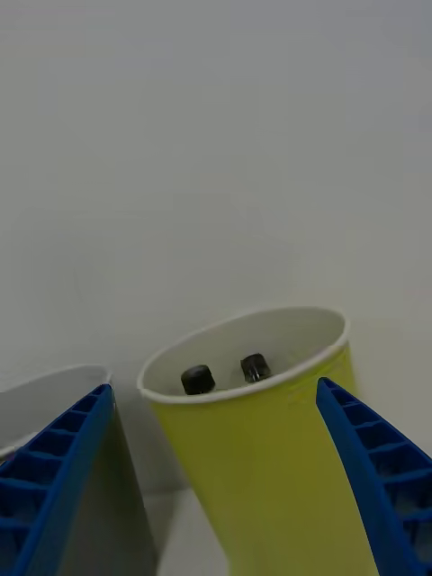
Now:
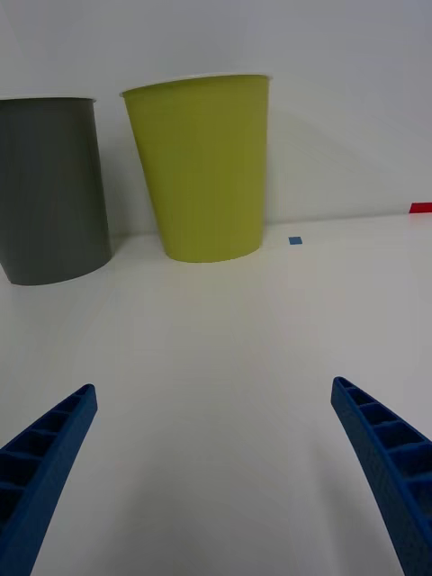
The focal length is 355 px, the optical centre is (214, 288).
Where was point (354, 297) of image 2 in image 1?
out of view
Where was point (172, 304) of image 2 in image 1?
out of view
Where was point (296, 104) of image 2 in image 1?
[381, 312]
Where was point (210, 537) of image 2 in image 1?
out of view
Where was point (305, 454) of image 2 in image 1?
out of view
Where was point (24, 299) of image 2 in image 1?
out of view
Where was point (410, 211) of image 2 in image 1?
out of view
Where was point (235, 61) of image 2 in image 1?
[285, 277]
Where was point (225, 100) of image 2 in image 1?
[291, 407]
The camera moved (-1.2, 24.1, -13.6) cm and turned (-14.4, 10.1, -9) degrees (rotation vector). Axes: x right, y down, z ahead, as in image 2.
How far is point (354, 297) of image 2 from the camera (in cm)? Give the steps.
In image 1: out of view, so can't triangulate
Depth ≈ 36.8 cm
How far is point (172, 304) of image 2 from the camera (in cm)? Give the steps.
In image 1: out of view, so can't triangulate
Depth ≈ 39.5 cm
